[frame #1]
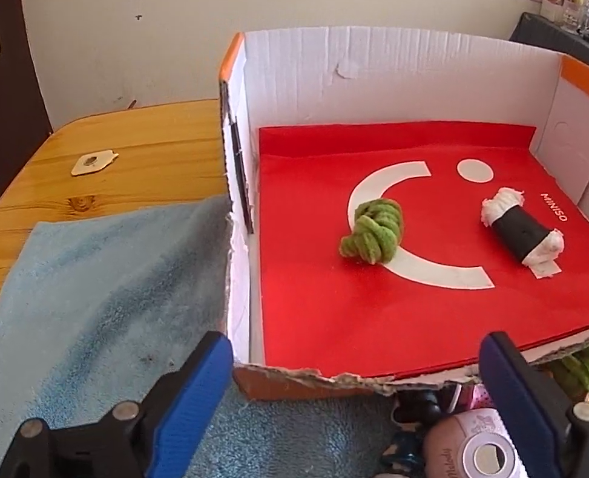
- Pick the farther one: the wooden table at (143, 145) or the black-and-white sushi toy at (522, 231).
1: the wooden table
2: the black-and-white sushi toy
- 1
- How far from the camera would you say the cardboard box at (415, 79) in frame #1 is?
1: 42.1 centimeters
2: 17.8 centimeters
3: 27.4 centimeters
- 3
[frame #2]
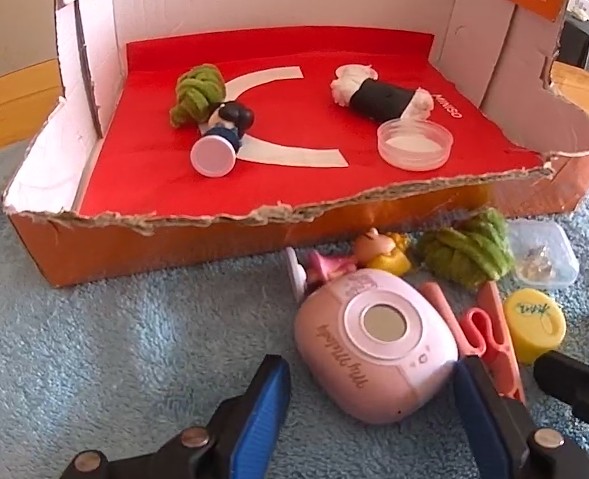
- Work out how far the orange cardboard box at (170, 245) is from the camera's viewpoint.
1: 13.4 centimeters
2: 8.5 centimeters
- 1
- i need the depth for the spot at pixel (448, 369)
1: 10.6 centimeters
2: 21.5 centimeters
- 1
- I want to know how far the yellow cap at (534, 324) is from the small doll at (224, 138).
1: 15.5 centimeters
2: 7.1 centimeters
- 1
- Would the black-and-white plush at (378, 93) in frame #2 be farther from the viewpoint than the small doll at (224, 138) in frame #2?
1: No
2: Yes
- 2
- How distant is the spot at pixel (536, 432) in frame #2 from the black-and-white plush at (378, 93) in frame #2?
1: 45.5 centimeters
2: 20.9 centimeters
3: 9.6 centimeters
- 2
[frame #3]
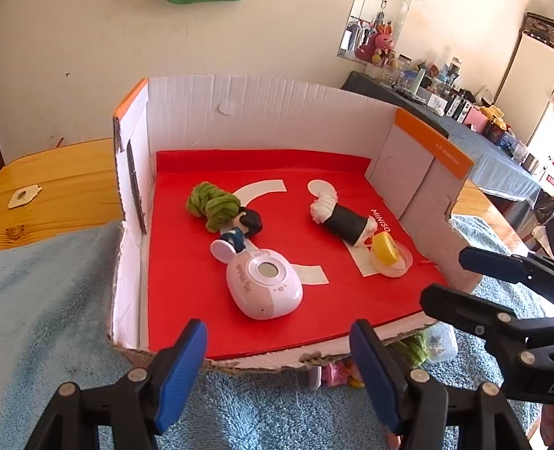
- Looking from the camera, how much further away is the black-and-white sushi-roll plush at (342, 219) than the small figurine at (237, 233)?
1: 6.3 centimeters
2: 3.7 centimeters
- 2
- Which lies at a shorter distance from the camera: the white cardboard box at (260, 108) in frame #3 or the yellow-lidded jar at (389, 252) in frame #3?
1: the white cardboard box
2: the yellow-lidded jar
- 2
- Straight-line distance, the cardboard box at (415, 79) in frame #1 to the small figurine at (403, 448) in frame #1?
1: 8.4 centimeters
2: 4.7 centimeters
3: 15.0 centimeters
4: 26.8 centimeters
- 4
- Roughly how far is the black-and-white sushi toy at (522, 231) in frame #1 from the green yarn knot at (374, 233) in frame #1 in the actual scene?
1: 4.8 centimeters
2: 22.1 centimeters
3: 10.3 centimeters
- 3
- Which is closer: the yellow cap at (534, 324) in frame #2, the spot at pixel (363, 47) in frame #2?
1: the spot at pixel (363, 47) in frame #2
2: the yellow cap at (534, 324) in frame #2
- 2
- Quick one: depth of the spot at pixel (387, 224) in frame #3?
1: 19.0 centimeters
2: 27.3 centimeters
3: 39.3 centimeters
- 2
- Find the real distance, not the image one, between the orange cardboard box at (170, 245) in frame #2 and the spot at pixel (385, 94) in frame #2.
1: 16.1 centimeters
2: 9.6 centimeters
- 1
